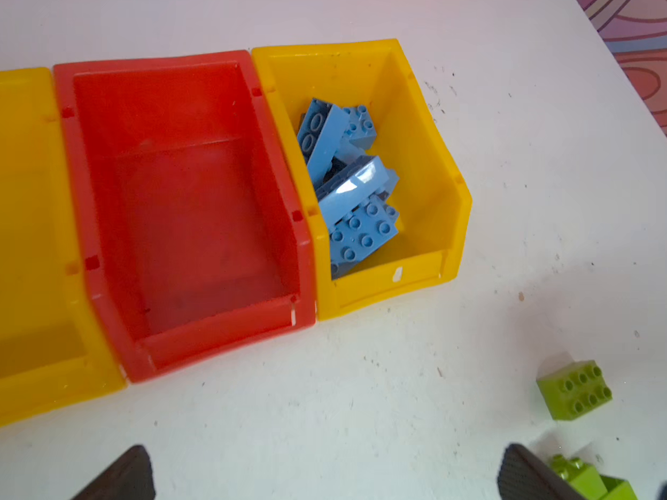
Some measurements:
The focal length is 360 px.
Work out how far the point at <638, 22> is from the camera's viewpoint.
The camera is 53 cm from the point at <638, 22>.
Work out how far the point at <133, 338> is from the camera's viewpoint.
The camera is 20 cm from the point at <133, 338>.
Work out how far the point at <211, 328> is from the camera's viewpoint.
The camera is 22 cm from the point at <211, 328>.
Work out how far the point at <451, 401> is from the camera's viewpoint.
The camera is 28 cm from the point at <451, 401>.
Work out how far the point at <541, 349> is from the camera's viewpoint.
The camera is 32 cm from the point at <541, 349>.
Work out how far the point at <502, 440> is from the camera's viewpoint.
The camera is 28 cm from the point at <502, 440>.
